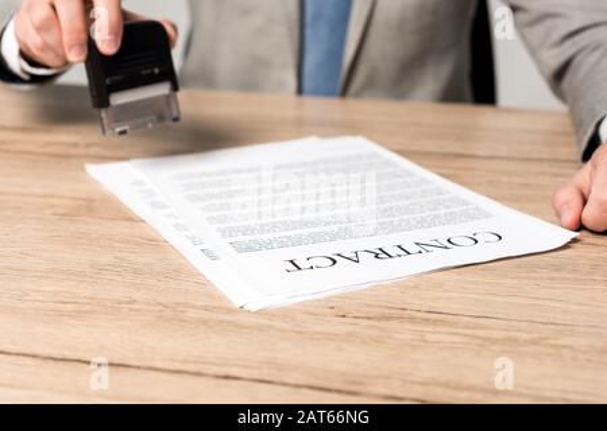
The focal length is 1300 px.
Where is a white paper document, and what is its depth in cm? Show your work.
Location: (319, 217)
Endpoints: (88, 169), (573, 233)
Size in pixels = sqrt((573 - 88)^2 + (233 - 169)^2) = 489 px
Actual size ≈ 34.0 cm
Depth = focal length * actual size / size in pixels = 1300 * 34.0 / 489 = 90.4 cm
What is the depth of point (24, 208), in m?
0.936
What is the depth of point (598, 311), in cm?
79.0
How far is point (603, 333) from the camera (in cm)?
76.6
